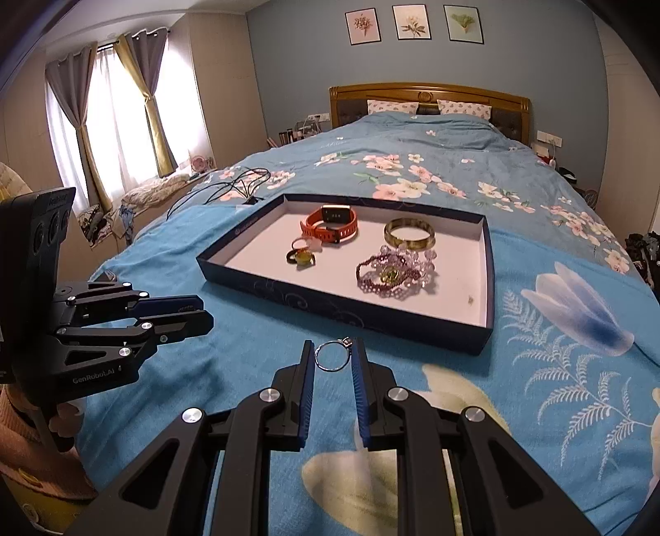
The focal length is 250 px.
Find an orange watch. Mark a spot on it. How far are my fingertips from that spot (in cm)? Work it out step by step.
Where the fingertips would meet: pixel (333, 355), depth ≈ 12.9 cm
Orange watch: pixel (345, 215), depth ≈ 32.4 cm
Forward = object depth - fingertip depth = 32.4 - 12.9 = 19.5 cm
Right of the fingertips ≈ 1.7 cm
Down from the fingertips ≈ -12.9 cm
Distance = sqrt(forward^2 + right^2 + down^2) = sqrt(19.5^2 + 1.7^2 + (-12.9)^2) = 23.4 cm
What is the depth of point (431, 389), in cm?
15.2
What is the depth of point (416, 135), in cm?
117.8
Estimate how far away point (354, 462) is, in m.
0.123
